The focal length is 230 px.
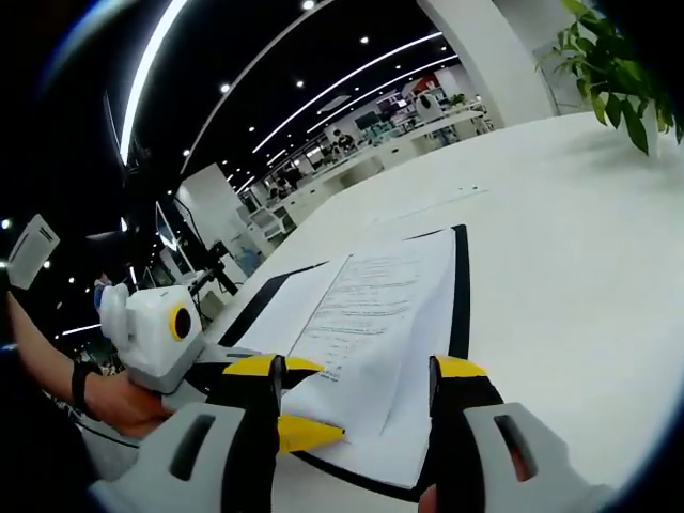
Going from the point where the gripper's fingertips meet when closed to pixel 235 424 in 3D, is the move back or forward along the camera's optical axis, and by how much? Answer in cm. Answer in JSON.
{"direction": "back", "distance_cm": 8.0}

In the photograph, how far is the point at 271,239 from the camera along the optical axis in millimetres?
3424

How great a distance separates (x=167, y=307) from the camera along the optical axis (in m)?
0.113

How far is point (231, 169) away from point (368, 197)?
5.523m

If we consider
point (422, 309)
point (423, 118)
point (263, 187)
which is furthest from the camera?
point (263, 187)

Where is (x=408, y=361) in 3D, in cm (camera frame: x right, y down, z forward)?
(4.6, 8.0, 16.4)

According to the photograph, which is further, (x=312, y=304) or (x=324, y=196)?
(x=324, y=196)

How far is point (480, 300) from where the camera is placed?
0.599 feet

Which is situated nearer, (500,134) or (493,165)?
(493,165)

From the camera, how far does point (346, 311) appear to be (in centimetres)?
26.6

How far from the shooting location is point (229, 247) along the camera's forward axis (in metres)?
4.002

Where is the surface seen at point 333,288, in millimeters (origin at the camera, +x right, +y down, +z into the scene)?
(-24, 39, 331)

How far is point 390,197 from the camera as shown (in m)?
0.591

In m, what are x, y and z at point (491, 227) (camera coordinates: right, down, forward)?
(0.186, -0.046, 0.256)

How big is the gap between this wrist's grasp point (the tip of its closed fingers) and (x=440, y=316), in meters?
0.098

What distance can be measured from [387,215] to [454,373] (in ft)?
1.438

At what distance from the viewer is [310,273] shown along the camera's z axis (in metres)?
0.447

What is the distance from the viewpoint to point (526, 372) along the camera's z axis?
106mm

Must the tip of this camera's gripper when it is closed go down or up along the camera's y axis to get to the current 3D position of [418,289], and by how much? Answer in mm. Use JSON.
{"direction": "up", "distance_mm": 33}

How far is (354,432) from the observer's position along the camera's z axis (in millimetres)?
130

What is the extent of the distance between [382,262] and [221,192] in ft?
16.480

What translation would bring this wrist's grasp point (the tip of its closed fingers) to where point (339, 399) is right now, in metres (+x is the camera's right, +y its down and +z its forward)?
(-0.013, 0.053, 0.038)

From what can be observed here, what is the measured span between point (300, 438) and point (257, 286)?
20.76 inches

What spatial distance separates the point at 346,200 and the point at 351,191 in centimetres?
14.4

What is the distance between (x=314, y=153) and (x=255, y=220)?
9.850 ft

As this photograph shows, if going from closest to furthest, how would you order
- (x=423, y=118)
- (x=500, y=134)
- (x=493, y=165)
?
(x=493, y=165)
(x=500, y=134)
(x=423, y=118)
